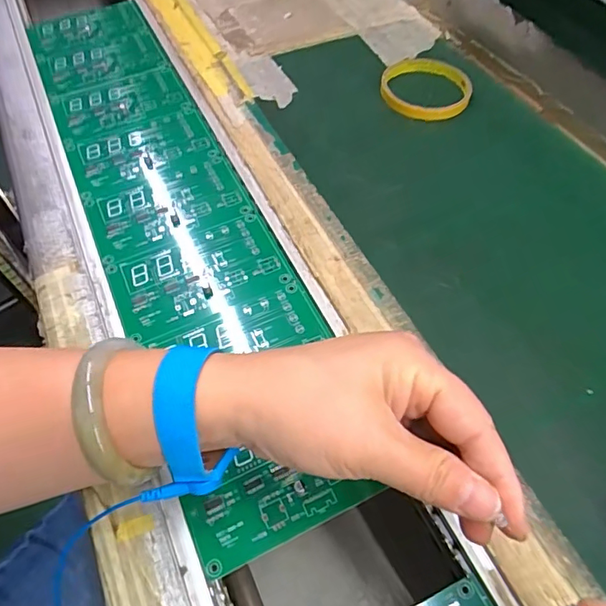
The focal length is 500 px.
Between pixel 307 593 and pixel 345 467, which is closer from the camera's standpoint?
pixel 345 467

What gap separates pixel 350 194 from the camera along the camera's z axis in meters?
0.400

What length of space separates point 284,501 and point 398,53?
18.32 inches

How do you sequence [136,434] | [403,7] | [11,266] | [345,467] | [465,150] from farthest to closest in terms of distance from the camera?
[11,266]
[403,7]
[465,150]
[136,434]
[345,467]

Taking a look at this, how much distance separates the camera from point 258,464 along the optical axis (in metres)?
0.284

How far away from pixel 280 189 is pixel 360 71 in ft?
0.605

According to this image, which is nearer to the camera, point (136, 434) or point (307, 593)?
point (136, 434)

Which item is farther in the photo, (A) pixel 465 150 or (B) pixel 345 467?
(A) pixel 465 150

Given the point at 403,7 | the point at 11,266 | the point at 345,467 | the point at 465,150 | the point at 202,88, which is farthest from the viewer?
the point at 11,266

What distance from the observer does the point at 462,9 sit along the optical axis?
486 mm

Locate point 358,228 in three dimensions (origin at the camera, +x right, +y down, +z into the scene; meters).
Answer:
(0.043, -0.057, 0.378)

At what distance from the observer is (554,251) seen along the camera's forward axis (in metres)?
0.365

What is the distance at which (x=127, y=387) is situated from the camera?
0.213 m

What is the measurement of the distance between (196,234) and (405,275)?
0.533ft

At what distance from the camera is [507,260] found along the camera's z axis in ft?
1.191

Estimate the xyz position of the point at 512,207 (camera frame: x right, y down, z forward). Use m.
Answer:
(0.165, -0.075, 0.390)

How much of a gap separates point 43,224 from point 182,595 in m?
0.282

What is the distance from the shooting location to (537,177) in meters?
0.403

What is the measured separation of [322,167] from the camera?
0.410 m

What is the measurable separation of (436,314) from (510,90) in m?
0.278

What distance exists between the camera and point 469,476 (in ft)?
0.634

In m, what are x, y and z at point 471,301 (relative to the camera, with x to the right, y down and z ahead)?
(0.116, -0.001, 0.341)

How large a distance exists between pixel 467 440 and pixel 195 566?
0.511 ft
